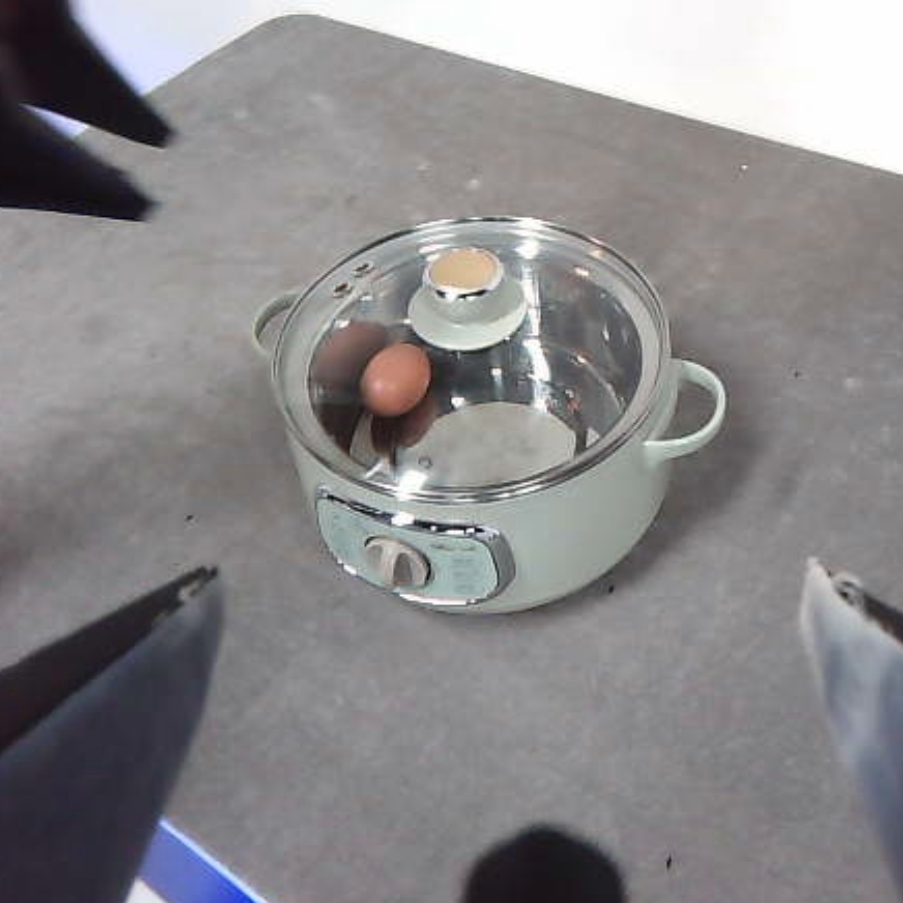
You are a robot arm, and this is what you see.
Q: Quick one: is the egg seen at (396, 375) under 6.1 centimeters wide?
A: yes
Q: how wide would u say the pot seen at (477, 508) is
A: about 23 centimeters
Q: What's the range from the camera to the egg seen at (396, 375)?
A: about 62 centimeters
